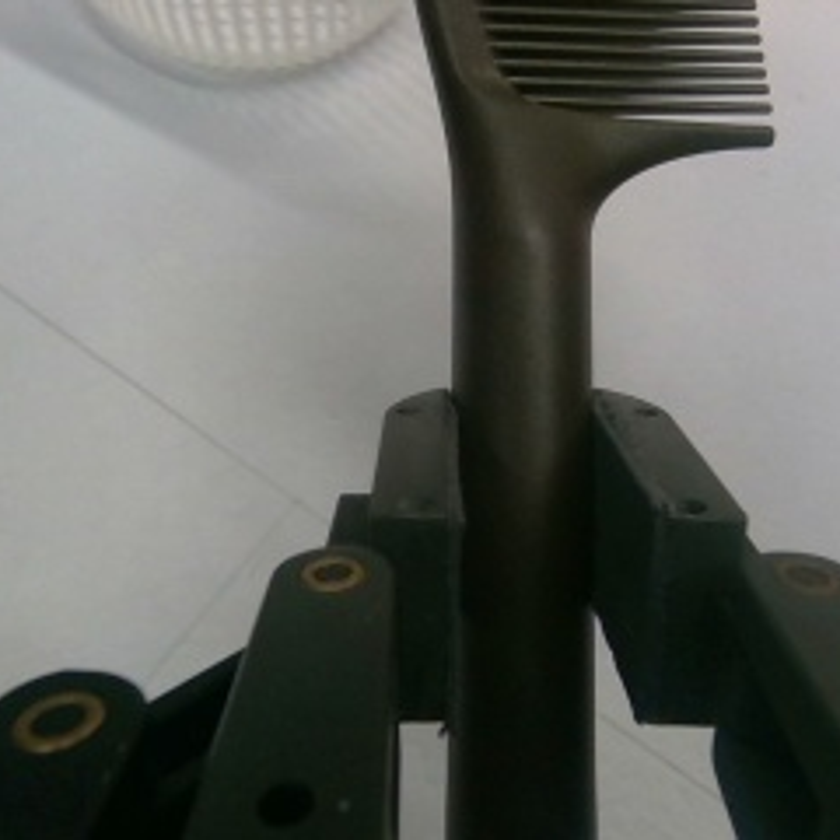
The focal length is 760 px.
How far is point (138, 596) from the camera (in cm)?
18.4
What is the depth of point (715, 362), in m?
0.217
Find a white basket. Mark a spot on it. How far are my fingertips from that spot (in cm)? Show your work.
Where the fingertips would meet: pixel (510, 463), depth ≈ 11.2 cm
White basket: pixel (211, 36), depth ≈ 24.0 cm
Ahead = object depth - fingertip depth = 24.0 - 11.2 = 12.8 cm
Right of the fingertips ≈ -8.4 cm
Down from the fingertips ≈ -12.8 cm
Total distance = sqrt(ahead^2 + right^2 + down^2) = sqrt(12.8^2 + (-8.4)^2 + (-12.8)^2) = 20.0 cm
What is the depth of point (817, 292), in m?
0.228
